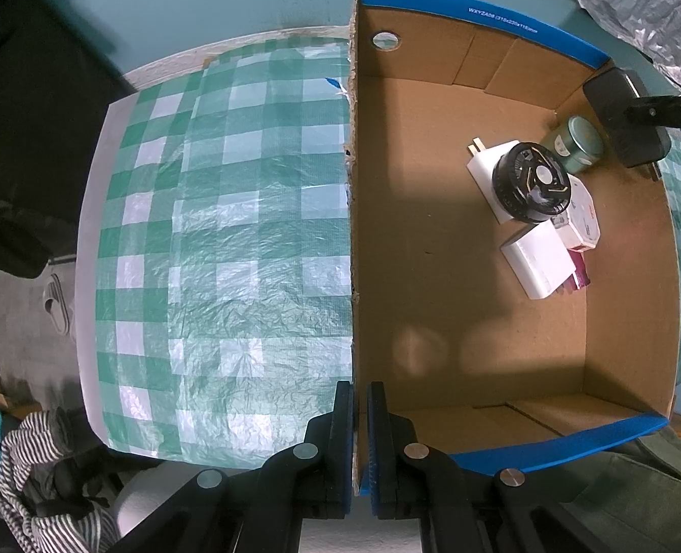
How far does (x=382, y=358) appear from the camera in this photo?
0.223 meters

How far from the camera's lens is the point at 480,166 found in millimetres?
219

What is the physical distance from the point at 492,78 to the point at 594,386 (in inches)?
11.93

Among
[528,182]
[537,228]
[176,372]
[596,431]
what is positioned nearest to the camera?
[596,431]

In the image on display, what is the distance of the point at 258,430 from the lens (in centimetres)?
22.0

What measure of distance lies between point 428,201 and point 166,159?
0.243m

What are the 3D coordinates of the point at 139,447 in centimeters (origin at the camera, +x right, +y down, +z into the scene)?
(-19.6, 15.6, 21.7)

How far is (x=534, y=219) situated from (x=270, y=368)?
22.9 cm

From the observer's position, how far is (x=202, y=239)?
24.0 cm

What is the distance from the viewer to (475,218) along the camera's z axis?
23.5 cm

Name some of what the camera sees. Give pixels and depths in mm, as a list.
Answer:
- pink-and-white small box (584, 216): 202 mm
- green checked cloth (237, 252): 238 mm
- white plug adapter (488, 171): 214 mm
- green tin (579, 143): 178 mm
- white block charger (541, 265): 203 mm
- open cardboard box (460, 282): 229 mm

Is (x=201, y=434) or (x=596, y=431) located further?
(x=201, y=434)

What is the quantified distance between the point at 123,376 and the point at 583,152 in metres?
0.442

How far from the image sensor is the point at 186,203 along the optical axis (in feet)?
0.802

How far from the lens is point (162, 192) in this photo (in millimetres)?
246

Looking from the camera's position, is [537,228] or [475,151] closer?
[537,228]

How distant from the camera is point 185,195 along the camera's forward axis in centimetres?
24.5

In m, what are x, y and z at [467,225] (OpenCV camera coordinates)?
(0.102, -0.043, 0.234)
